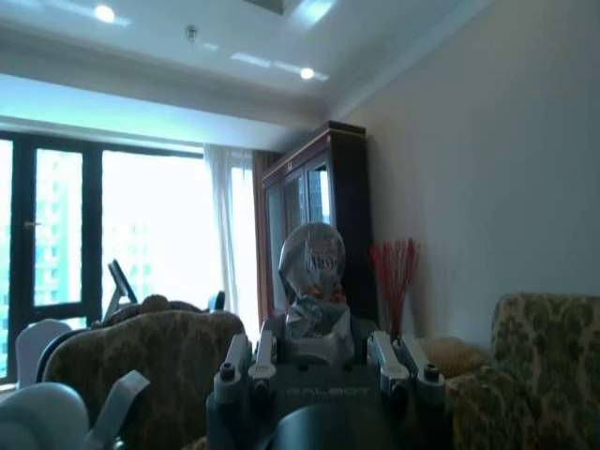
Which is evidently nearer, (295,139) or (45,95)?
(45,95)

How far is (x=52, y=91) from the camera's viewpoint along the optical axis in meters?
2.371

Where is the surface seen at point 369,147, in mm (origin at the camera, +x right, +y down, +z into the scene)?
(620, -562, 2800)

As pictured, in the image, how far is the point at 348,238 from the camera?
2562 millimetres

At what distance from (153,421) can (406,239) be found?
1.955 meters

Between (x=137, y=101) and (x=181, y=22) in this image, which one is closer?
(x=181, y=22)

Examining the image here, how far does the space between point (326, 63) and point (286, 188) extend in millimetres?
1070

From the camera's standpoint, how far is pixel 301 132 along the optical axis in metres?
3.483

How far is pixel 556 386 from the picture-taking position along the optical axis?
1.337m

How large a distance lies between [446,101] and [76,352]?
2.498 metres

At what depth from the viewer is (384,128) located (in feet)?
8.686

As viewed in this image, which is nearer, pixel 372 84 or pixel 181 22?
pixel 181 22

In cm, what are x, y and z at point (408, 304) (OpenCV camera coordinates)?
(85.1, 45.2, 244.2)

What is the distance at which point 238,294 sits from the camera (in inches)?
148.58

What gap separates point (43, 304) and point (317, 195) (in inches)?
115.54

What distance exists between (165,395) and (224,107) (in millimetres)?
2073

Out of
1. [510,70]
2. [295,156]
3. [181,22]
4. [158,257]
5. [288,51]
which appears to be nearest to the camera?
[510,70]

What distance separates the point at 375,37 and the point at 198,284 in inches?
113.25

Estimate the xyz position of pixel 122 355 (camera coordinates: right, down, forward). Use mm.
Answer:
(-906, 478, 1523)

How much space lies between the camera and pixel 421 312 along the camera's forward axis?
91.74 inches

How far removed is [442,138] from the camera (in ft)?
7.161

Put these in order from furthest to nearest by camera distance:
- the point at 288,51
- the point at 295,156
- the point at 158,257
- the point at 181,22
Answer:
the point at 158,257
the point at 295,156
the point at 288,51
the point at 181,22

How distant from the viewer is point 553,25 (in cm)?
163.3
